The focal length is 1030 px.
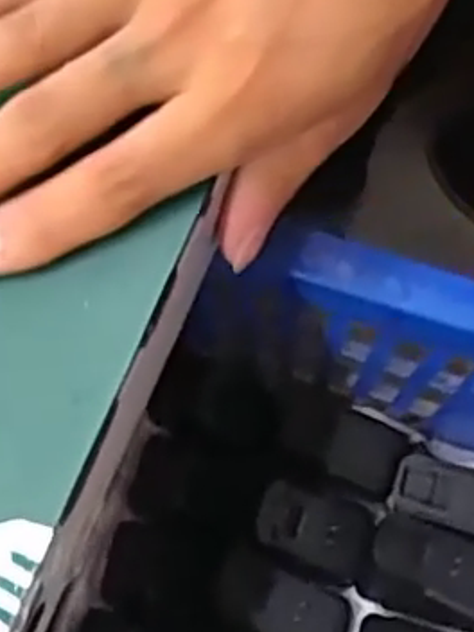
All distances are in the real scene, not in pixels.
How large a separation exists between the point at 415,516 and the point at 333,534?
4.2 centimetres

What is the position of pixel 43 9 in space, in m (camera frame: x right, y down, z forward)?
(-0.051, -0.081, 0.269)

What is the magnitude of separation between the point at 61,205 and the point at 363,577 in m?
0.33

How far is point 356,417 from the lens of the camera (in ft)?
1.74

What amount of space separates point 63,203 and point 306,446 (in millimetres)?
289

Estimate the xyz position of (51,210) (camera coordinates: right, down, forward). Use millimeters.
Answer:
(-48, -27, 266)

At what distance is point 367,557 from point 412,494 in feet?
0.13

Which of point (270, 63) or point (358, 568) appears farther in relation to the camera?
point (358, 568)

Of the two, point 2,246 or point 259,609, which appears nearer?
point 2,246

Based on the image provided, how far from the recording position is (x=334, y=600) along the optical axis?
0.51 metres

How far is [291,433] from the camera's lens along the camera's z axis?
52.8 cm

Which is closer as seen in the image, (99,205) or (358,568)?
(99,205)

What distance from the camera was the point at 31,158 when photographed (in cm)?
26.9

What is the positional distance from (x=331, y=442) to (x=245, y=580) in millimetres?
85

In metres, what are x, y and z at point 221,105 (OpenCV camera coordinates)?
(-0.004, -0.054, 0.264)

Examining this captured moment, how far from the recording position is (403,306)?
36.5cm

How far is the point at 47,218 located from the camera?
0.27 metres

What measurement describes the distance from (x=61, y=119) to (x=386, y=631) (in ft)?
1.11

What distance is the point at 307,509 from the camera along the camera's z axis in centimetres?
51.0

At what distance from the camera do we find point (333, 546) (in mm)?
511

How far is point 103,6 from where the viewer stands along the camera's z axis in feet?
0.89
